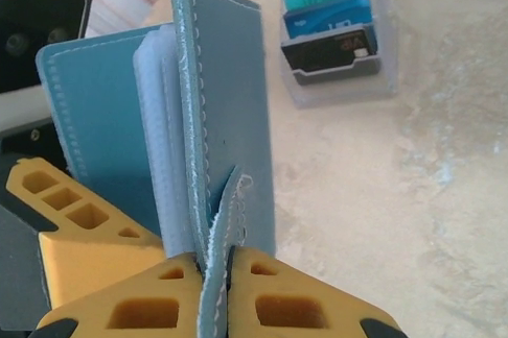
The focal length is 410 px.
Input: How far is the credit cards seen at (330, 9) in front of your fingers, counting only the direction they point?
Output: approx. 34.6 centimetres
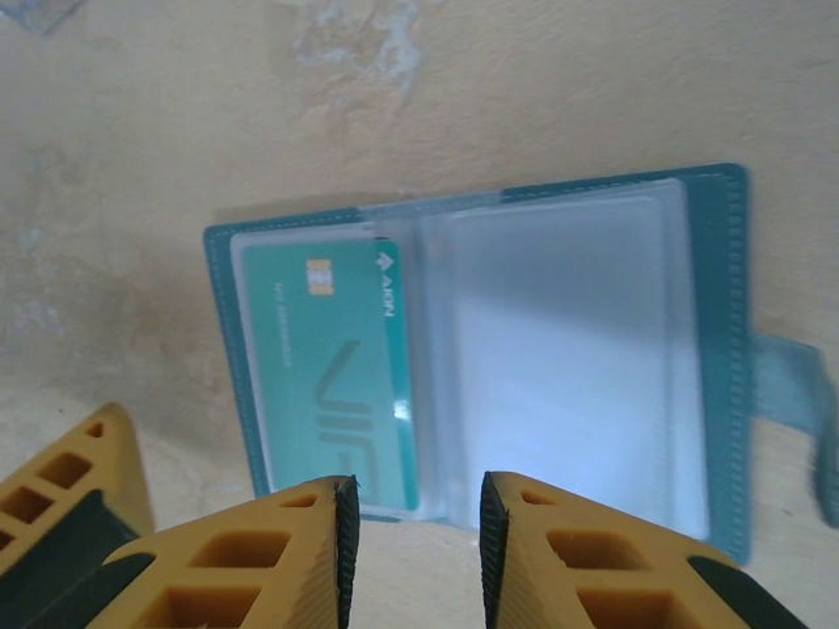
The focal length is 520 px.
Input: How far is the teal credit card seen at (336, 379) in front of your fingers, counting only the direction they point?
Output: approx. 6.7 centimetres
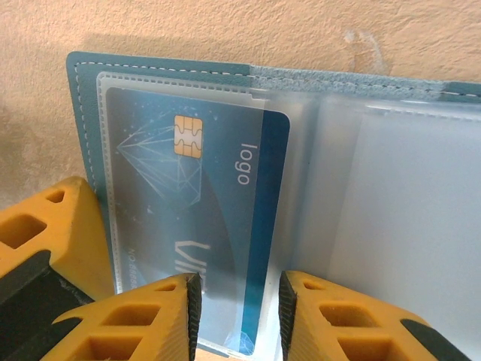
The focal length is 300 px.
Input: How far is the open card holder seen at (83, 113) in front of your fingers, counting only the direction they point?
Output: approx. 2.3 centimetres
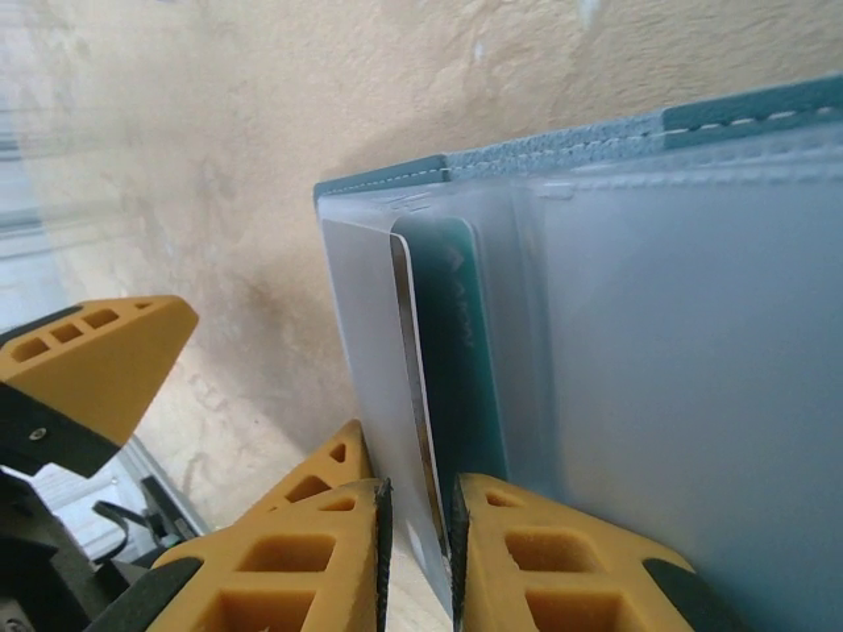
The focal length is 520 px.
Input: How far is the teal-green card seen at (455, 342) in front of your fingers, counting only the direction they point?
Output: approx. 2.1 centimetres
